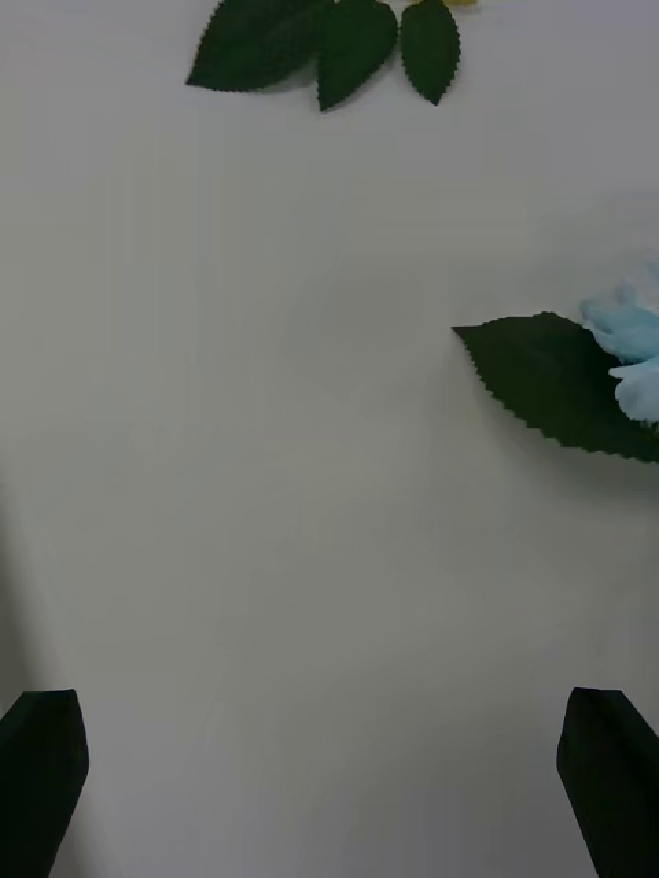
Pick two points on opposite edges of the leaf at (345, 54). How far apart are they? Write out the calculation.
Real size: about 3.2 cm
Edge pixels: (319, 53), (386, 58)
Size in pixels = sqrt((386 - 319)^2 + (58 - 53)^2) = 67 px
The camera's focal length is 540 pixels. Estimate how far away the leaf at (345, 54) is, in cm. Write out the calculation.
Depth = focal length * real size / size in pixels = 540 * 3.2 / 67 = 25.8 cm
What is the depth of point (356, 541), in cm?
24.2
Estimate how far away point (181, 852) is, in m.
0.23
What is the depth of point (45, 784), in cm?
8.7
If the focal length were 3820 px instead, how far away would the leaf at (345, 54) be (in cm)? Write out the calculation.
Depth = focal length * real size / size in pixels = 3820 * 3.2 / 67 = 182.4 cm
